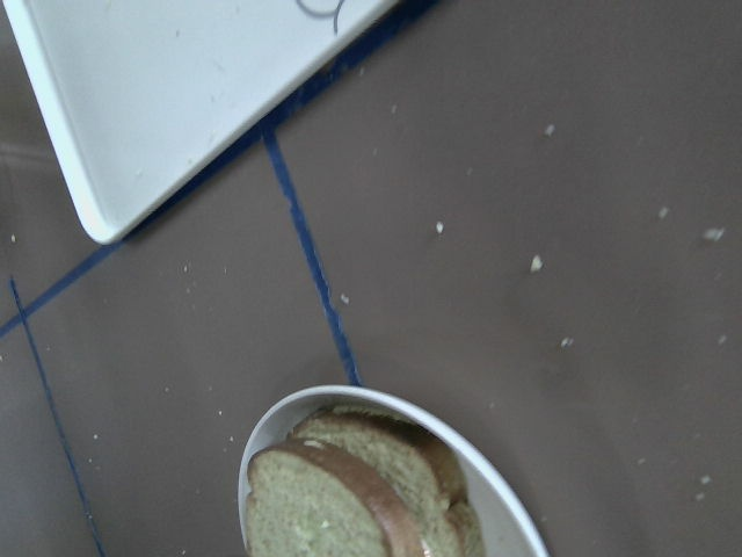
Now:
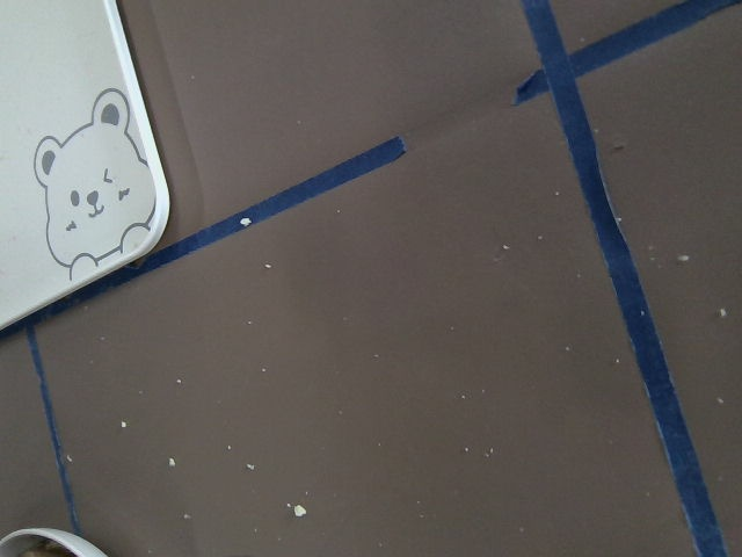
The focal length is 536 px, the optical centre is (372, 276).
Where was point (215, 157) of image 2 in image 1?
out of view
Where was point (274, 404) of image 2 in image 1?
out of view
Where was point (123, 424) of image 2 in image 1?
[439, 226]
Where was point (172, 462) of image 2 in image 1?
[539, 264]
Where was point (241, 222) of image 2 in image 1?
out of view
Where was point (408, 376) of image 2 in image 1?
out of view
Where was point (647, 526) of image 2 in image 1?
out of view
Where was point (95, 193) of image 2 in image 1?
out of view
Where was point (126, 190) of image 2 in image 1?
out of view
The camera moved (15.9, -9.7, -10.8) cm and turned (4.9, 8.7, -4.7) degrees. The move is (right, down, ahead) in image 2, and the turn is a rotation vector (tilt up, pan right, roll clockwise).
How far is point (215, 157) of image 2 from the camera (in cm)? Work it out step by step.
In image 1: out of view, so can't triangulate
Depth by eye ≈ 30.4 cm
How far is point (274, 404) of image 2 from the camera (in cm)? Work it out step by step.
In image 1: out of view, so can't triangulate
Depth by eye ≈ 29.4 cm
